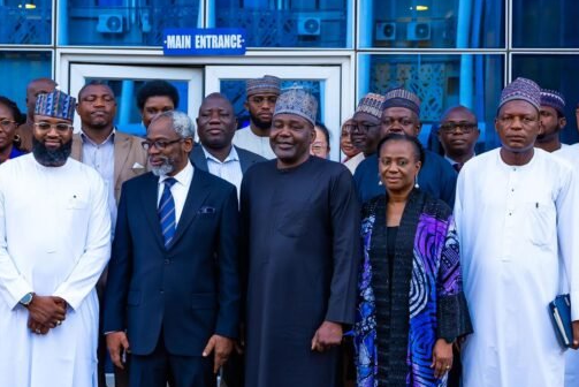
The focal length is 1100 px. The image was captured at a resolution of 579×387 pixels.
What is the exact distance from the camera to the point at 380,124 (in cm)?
648

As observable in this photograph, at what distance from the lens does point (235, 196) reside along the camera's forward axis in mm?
5380

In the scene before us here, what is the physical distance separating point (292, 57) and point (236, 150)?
2.51 metres

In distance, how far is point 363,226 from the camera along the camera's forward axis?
5282 millimetres

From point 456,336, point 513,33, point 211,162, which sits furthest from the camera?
point 513,33

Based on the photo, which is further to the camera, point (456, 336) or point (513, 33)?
point (513, 33)

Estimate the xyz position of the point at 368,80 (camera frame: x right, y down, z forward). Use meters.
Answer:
(0.62, -0.90, 8.76)

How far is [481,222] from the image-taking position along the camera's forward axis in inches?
214

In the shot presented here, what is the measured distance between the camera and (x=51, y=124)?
17.2ft

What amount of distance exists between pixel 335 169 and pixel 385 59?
3.70 m

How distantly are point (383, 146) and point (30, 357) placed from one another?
77.1 inches

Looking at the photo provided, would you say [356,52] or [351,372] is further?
[356,52]

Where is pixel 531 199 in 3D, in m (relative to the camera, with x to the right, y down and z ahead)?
(1.14, 0.03, 5.37)

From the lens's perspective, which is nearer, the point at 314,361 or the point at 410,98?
the point at 314,361

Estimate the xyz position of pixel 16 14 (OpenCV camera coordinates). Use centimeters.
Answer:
(-218, -143, 861)

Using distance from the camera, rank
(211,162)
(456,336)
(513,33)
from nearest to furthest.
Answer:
(456,336) → (211,162) → (513,33)

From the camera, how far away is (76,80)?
8.65 m

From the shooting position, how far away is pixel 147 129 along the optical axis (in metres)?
5.42

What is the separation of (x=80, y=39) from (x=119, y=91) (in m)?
0.52

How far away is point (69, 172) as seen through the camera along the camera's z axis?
5.35 metres

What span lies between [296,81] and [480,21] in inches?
59.5

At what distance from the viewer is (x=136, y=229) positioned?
17.5 feet

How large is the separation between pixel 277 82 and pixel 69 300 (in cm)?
217
